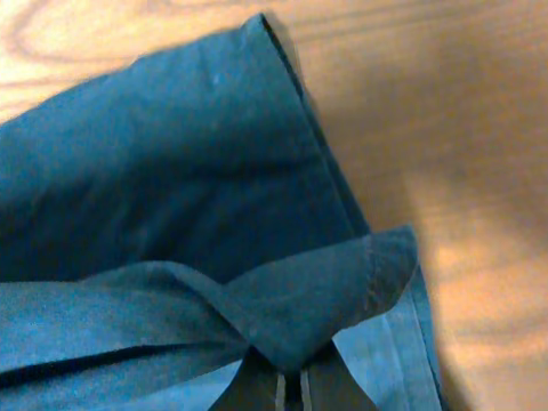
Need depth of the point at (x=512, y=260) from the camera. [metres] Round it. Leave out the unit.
0.19

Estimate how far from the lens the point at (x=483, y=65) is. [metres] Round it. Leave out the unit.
0.20

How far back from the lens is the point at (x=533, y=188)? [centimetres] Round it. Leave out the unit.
19

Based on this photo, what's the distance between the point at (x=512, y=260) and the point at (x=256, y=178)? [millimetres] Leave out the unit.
146

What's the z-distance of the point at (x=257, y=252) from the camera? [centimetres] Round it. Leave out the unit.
22

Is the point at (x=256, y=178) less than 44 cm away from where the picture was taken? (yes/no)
Yes

